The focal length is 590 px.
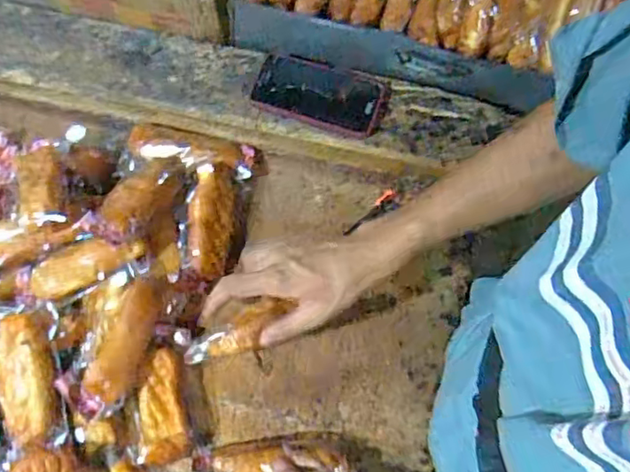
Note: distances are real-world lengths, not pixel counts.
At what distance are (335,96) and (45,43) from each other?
0.375 m

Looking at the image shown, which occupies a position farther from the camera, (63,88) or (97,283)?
(63,88)

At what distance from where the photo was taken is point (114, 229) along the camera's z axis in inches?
23.43

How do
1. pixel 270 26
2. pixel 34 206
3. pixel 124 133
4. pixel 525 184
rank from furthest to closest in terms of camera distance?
pixel 124 133 → pixel 270 26 → pixel 34 206 → pixel 525 184

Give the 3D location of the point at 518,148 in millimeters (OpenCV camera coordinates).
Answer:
(172, -75, 514)

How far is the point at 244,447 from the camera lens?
1.959 ft

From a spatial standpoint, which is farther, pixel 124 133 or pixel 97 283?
pixel 124 133

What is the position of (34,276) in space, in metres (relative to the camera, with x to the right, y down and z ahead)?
(-0.302, 0.044, 0.617)

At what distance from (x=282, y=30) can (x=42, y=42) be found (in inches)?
12.34

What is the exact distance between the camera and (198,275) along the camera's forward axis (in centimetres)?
63.5

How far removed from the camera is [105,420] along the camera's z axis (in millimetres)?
572

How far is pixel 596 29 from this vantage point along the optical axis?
411 mm

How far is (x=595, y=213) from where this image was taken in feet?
1.139

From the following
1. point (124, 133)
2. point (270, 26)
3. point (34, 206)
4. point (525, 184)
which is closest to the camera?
point (525, 184)

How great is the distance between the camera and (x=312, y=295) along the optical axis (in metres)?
0.550

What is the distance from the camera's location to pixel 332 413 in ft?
2.035

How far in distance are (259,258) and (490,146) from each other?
0.781 feet

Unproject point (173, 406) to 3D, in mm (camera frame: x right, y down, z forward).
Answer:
(-141, 169, 585)

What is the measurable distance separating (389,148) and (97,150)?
353mm

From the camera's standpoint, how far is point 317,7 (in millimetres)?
644

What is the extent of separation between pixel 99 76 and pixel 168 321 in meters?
0.312

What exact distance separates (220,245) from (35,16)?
1.325 ft

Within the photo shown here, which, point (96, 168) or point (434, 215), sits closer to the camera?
point (434, 215)
